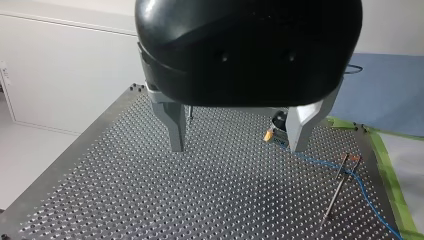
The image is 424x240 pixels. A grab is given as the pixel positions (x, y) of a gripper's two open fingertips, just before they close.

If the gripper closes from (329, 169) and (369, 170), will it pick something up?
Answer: Yes

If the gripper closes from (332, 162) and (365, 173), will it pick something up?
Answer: Yes

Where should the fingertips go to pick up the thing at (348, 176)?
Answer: [[336, 162], [361, 172]]

